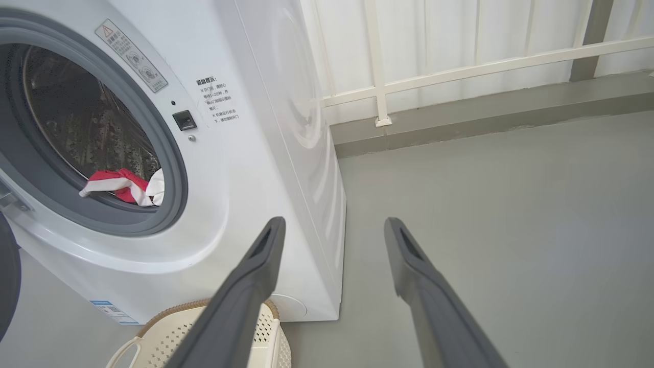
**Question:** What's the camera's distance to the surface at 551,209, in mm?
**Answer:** 603 millimetres

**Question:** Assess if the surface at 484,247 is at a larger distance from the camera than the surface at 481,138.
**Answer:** no

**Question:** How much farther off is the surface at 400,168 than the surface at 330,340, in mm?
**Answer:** 425 millimetres

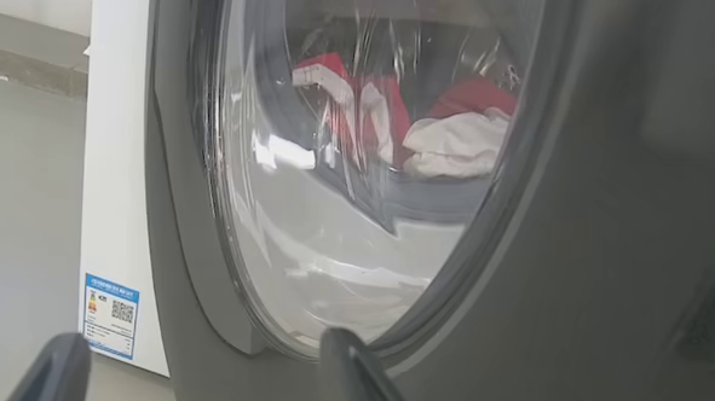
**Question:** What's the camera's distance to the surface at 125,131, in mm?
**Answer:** 515 millimetres

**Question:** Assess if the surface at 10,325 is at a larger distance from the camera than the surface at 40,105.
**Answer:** no

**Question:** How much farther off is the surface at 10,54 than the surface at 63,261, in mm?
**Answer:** 353 millimetres

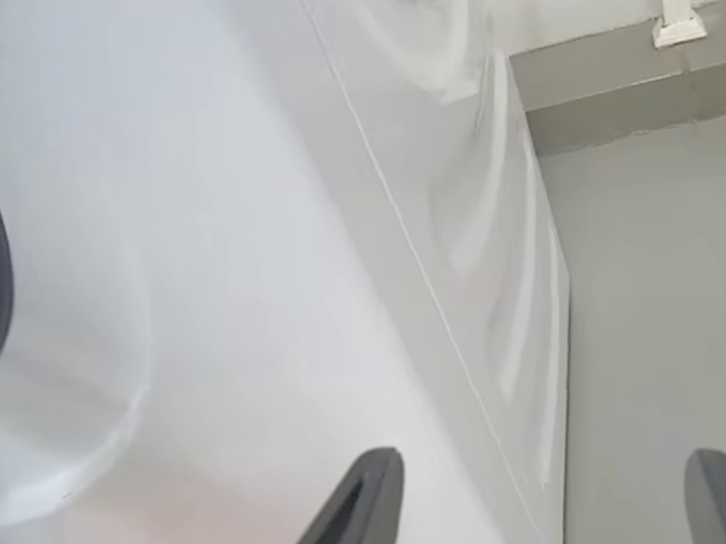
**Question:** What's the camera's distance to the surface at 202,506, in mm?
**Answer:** 396 millimetres

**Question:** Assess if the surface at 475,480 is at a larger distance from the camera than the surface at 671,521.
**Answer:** no

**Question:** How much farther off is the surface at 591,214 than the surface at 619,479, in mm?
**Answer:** 308 millimetres

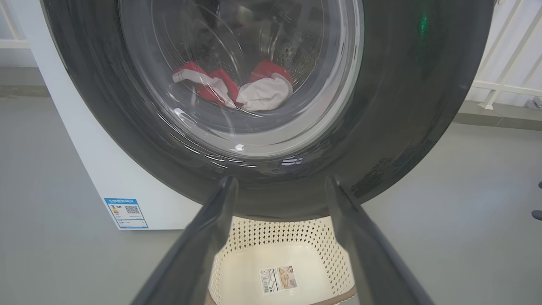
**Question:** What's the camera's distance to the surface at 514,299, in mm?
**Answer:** 489 millimetres

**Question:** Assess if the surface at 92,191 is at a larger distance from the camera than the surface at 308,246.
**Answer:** yes

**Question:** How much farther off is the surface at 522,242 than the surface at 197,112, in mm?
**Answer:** 196 millimetres

